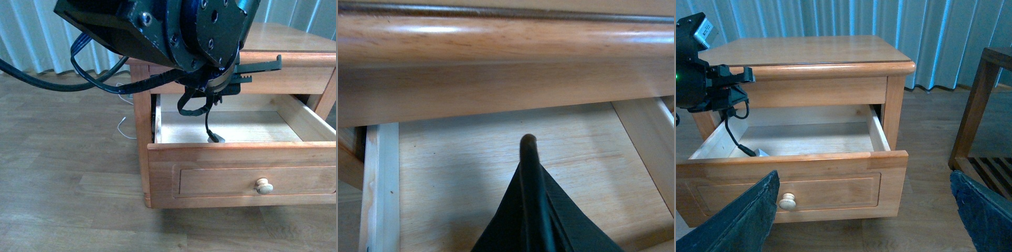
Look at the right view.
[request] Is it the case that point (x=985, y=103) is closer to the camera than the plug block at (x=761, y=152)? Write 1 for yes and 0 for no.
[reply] 0
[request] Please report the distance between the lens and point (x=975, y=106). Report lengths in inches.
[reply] Approx. 27.6 in
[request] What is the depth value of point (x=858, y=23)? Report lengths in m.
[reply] Approx. 1.434 m
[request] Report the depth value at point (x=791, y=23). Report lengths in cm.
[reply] Approx. 141.5 cm
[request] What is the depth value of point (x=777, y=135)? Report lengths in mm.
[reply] Approx. 547 mm
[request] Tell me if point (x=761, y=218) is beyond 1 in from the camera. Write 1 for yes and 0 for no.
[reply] 1
